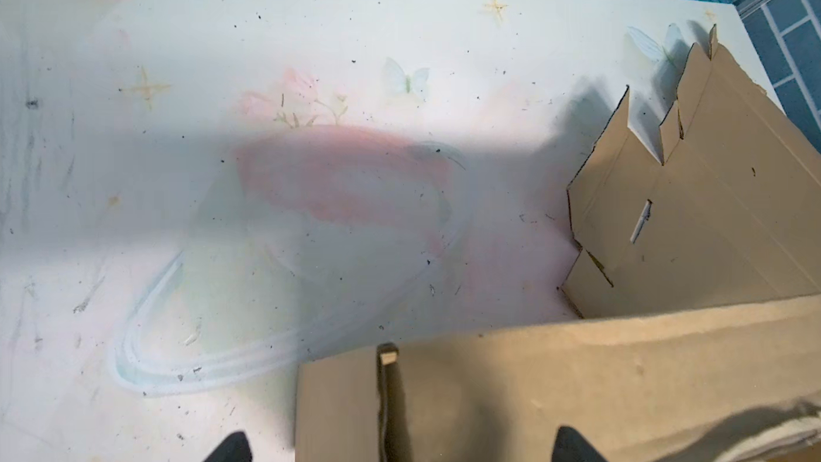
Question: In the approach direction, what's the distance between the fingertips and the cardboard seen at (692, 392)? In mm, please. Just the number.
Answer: 38

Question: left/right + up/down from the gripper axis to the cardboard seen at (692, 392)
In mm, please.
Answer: right 107 / down 28

